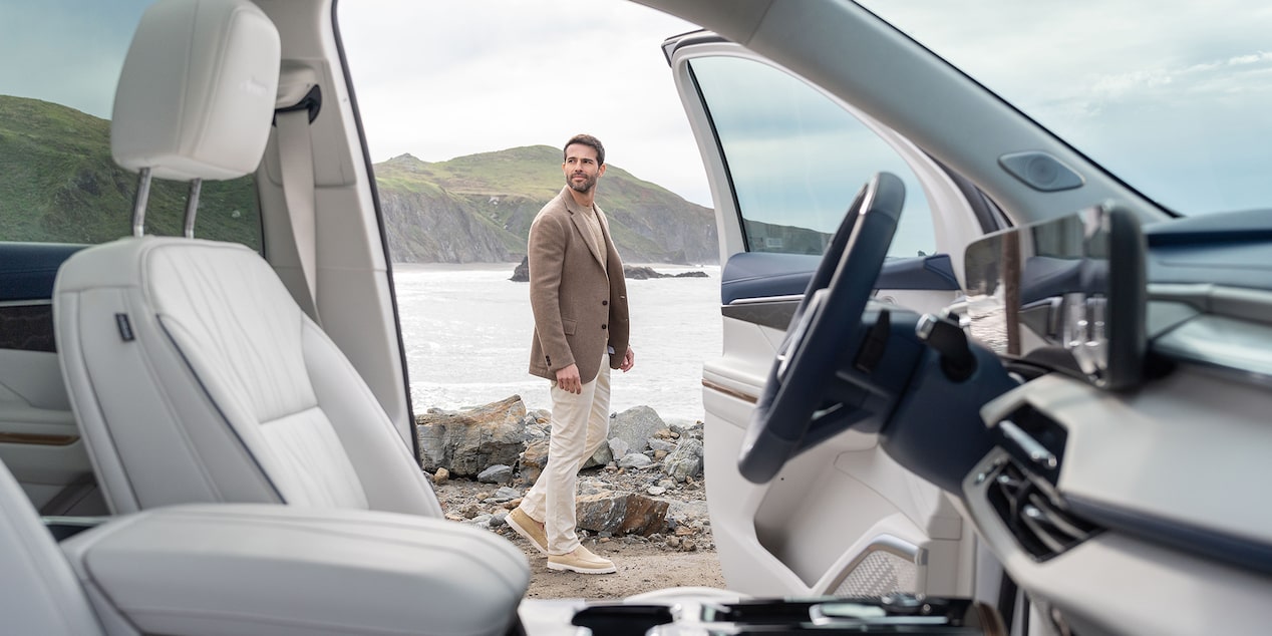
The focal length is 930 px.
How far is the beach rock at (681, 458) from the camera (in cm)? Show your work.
Endpoints: (682, 438), (682, 482)
Real size ~ 23.4 cm
Size in the image = 482 - 438 = 44 px
Distance = focal length * real size / size in the image = 930 * 23.4 / 44 = 494.6 cm
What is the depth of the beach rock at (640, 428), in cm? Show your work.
Endpoints: (609, 428), (666, 428)
Real size ~ 34.0 cm
Size in the image = 666 - 609 = 57 px
Distance = focal length * real size / size in the image = 930 * 34.0 / 57 = 554.7 cm
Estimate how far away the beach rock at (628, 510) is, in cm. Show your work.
Endpoints: (575, 505), (666, 515)
Real size ~ 37.6 cm
Size in the image = sqrt((666 - 575)**2 + (515 - 505)**2) = 92 px
Distance = focal length * real size / size in the image = 930 * 37.6 / 92 = 380.1 cm
